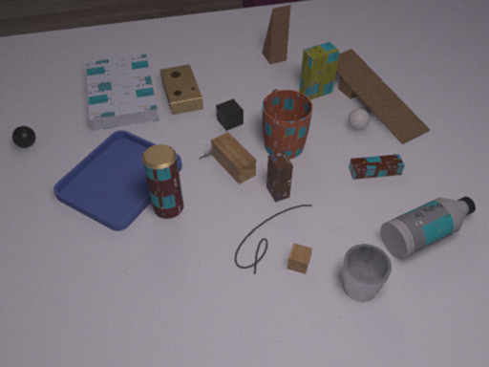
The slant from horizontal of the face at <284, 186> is 90 deg.
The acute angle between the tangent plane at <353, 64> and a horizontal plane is 10 deg.
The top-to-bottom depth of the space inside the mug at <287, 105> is 4in.
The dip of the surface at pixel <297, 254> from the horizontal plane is 1 deg.
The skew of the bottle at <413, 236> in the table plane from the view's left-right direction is 28 deg.
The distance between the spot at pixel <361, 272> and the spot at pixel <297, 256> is 4in.
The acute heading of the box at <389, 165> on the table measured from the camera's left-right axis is 7 deg.
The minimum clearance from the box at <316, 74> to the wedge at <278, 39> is 4in.
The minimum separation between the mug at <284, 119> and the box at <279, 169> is 2in.
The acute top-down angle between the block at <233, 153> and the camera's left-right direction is 55 deg.
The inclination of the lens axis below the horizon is 49 deg.
